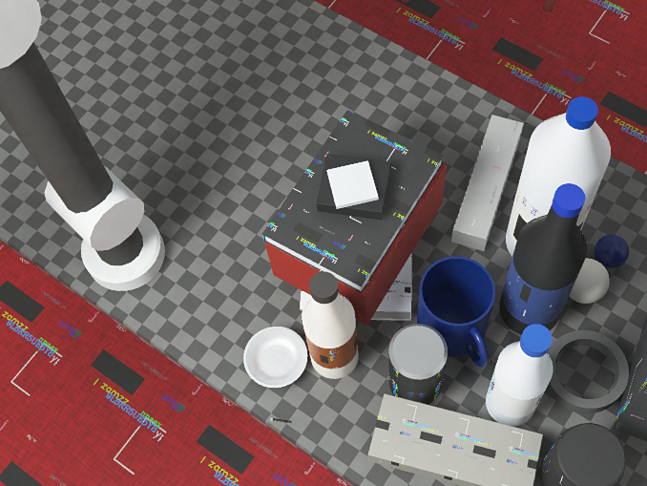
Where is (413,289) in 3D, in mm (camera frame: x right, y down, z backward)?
(117, 60, -1242)

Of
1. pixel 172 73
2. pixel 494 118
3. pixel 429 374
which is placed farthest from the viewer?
pixel 172 73

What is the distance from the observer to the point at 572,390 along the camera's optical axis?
1.173m

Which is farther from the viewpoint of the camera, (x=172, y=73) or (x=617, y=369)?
(x=172, y=73)

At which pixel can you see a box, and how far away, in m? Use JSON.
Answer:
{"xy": [487, 182], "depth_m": 1.260}

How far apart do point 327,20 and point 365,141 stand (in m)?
0.345

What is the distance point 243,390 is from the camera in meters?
1.198

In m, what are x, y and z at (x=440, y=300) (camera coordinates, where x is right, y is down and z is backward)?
(0.150, 0.073, -1.229)

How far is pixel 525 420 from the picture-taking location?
3.762ft

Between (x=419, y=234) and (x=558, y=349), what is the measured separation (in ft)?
0.729

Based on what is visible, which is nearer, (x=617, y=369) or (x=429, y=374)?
(x=429, y=374)

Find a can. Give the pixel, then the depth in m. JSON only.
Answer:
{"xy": [417, 363], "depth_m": 1.073}

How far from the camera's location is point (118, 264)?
1237 mm

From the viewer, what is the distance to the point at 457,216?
124.3cm

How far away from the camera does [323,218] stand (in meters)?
1.125

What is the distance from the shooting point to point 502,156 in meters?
1.276

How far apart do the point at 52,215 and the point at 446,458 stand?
2.054 ft

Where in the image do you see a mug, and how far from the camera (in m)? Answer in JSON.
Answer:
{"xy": [458, 303], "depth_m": 1.226}

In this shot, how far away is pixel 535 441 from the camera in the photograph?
43.90 inches

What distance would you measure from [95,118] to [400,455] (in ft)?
2.149
